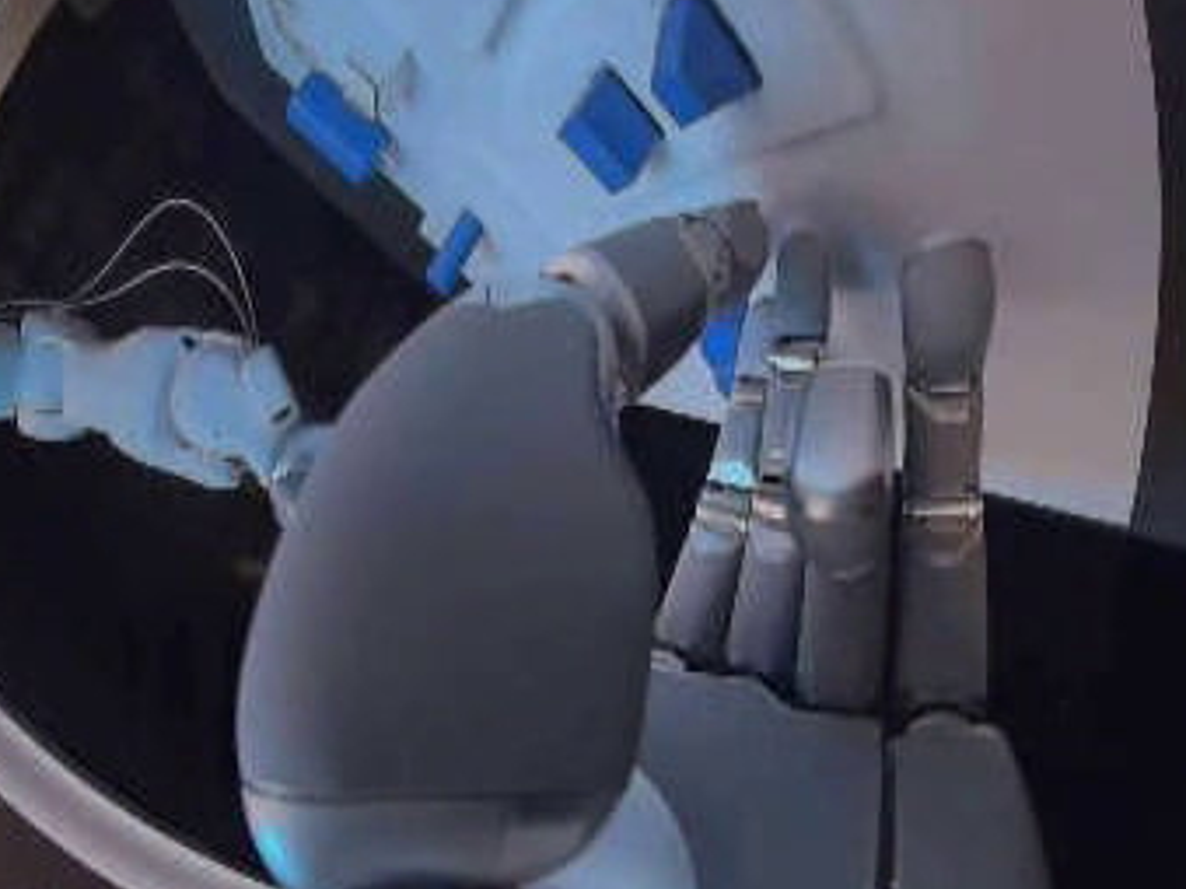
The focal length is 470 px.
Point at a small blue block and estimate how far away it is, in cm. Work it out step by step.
Position in the image: (701, 61)
Opposite edges: (662, 14), (722, 104)
Apparent size = √((722 - 662)² + (104 - 14)²) = 108 px
Physical size ≈ 1.9 cm
Depth = focal length × physical size / apparent size = 470 × 1.9 / 108 = 8.3 cm
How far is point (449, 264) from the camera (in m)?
0.236
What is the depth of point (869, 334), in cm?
14.9
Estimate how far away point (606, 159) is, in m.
0.113
